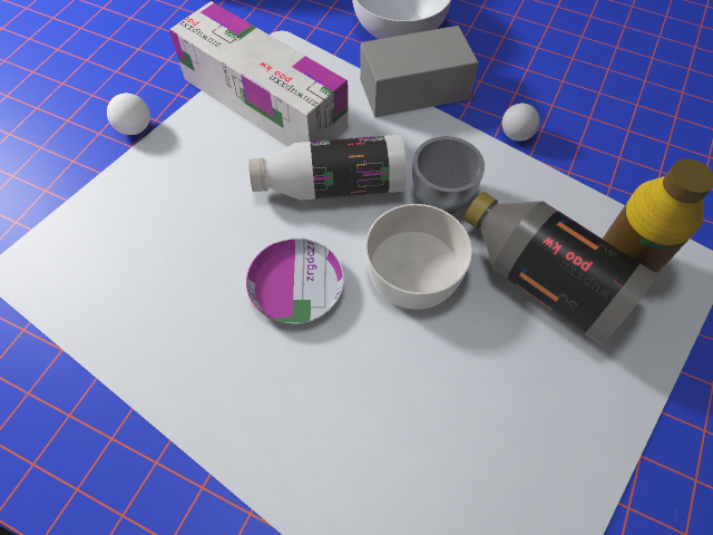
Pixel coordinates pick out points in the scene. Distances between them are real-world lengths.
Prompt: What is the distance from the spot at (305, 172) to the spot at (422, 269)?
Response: 13.3 centimetres

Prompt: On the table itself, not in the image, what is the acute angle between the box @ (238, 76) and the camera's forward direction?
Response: 52 degrees

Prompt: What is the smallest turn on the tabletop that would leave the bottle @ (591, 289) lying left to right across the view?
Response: 42 degrees

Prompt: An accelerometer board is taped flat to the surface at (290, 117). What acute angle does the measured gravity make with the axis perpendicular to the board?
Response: 90 degrees

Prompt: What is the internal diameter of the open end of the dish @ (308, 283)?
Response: 8.0 centimetres

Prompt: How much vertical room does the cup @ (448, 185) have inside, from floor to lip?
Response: 4.0 centimetres

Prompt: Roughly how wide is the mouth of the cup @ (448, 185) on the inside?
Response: 5.5 centimetres

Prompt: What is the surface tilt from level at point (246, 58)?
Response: 0 degrees

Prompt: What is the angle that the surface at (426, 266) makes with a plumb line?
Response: 90 degrees

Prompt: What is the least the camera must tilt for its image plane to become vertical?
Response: 60 degrees

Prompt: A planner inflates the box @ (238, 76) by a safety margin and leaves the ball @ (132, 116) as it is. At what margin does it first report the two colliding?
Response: 6.0 centimetres

